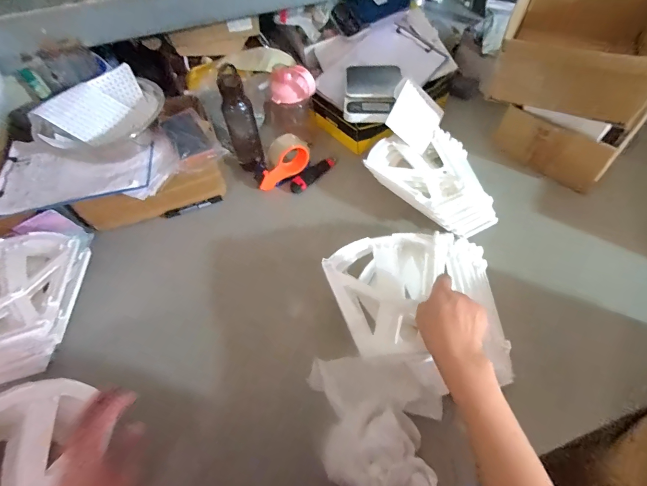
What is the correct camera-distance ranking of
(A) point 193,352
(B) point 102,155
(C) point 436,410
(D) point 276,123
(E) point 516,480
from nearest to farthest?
(E) point 516,480, (C) point 436,410, (A) point 193,352, (B) point 102,155, (D) point 276,123

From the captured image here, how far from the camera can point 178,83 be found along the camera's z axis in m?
1.006

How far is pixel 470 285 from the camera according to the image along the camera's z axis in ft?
1.953

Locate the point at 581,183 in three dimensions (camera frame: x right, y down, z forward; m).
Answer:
(0.580, -0.134, 0.749)

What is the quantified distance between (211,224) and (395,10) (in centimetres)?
75.6

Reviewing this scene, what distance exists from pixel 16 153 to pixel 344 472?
2.985 ft

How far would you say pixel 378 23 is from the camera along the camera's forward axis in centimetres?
90.1

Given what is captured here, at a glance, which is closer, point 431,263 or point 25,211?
point 431,263

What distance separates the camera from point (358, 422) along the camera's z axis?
47.8 centimetres

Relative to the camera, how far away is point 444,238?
61.4cm

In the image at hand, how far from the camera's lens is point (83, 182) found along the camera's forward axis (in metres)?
0.698

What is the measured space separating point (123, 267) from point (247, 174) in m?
0.356

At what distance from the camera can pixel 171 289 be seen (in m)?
0.650

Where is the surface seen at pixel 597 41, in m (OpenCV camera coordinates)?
(0.620, -0.455, 0.753)

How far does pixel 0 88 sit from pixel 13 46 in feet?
0.341

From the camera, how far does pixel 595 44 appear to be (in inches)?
29.79

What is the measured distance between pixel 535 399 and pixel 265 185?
0.670 metres

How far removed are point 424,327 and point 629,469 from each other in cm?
31.9

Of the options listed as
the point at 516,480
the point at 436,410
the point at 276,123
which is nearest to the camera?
the point at 516,480

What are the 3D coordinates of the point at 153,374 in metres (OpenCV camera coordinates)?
(-0.278, 0.215, 0.545)

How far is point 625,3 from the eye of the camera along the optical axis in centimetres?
69.2

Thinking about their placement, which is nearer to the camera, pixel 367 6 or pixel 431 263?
pixel 431 263

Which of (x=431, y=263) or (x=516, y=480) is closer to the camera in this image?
(x=516, y=480)
